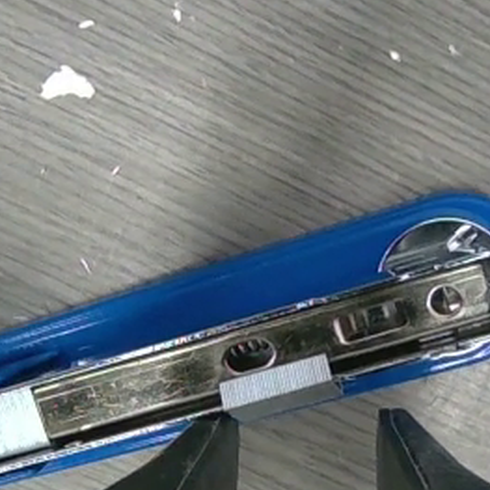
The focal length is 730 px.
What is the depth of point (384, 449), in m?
0.124
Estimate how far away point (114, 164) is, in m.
0.155
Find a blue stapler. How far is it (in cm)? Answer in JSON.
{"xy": [420, 289], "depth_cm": 15.4}
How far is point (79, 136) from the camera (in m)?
0.153
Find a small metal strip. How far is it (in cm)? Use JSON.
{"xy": [0, 425], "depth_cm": 15.7}
